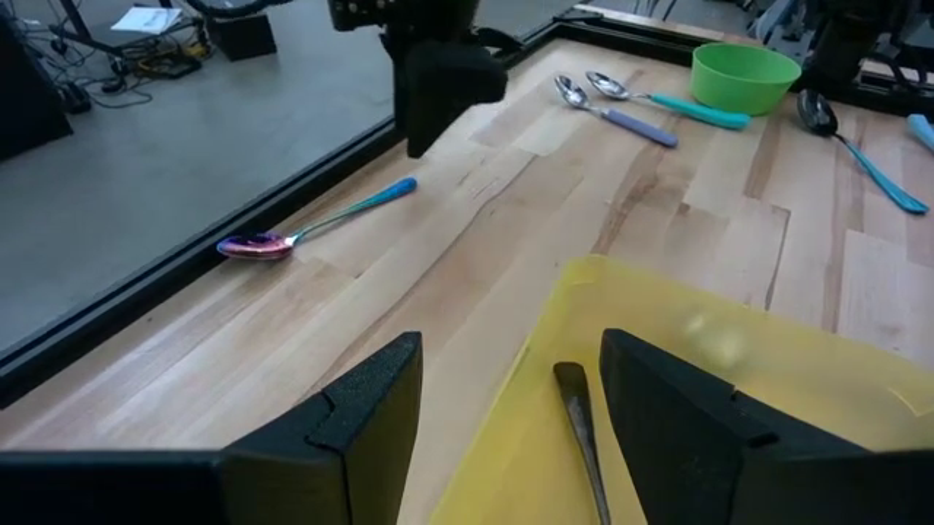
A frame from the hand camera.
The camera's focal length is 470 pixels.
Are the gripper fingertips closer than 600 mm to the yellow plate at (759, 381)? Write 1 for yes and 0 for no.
1
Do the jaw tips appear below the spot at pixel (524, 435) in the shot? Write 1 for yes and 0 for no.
0
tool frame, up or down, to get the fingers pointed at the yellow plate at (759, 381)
down
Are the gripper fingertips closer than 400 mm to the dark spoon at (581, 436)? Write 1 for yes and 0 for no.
1
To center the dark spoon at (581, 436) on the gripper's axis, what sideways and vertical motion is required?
right 51 mm; down 123 mm
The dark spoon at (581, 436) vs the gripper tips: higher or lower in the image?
lower
